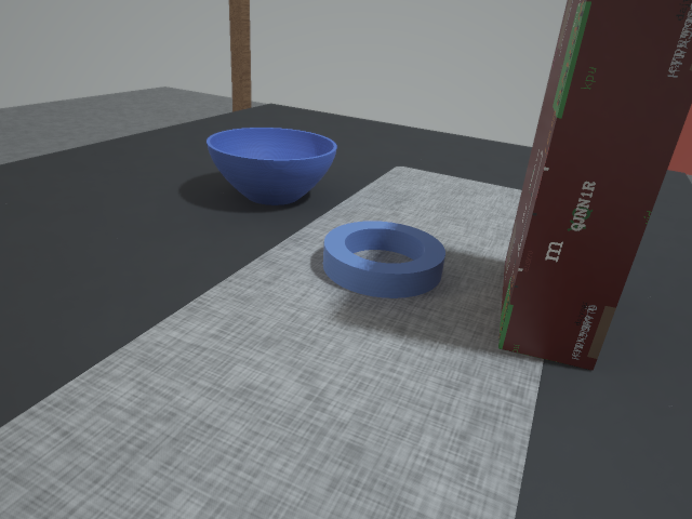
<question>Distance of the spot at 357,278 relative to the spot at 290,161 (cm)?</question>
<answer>roughly 18.2cm</answer>
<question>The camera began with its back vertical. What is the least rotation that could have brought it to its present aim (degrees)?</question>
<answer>roughly 27°</answer>
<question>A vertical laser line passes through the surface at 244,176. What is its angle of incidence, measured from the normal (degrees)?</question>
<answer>roughly 62°</answer>
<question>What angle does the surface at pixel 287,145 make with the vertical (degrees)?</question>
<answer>roughly 24°</answer>
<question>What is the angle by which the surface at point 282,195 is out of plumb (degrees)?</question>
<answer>roughly 42°</answer>
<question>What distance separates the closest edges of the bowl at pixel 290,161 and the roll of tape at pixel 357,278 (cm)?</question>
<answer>roughly 9.3cm</answer>
